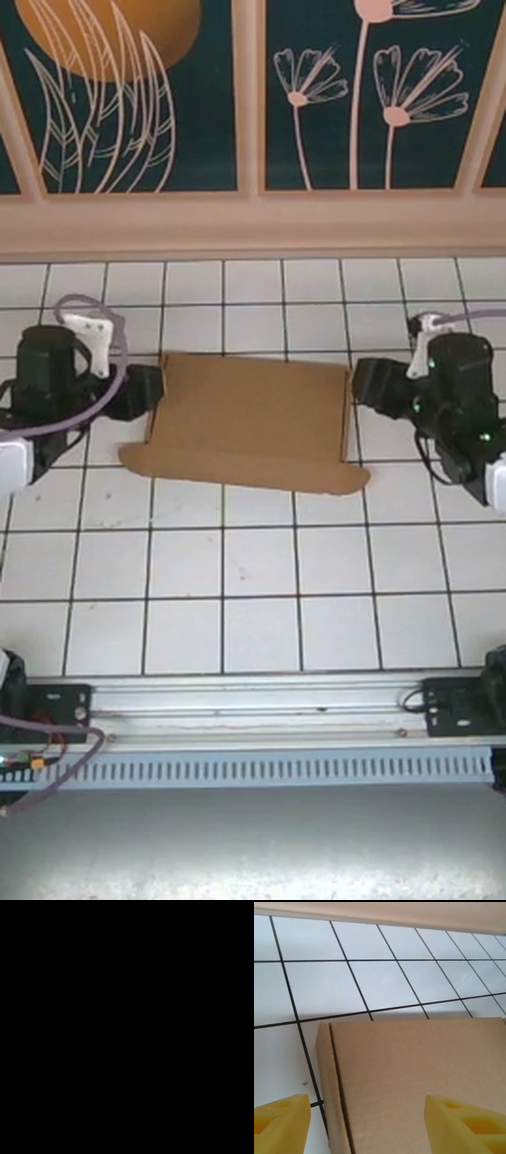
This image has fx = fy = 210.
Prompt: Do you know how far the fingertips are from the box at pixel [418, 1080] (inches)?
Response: ~5.1 inches

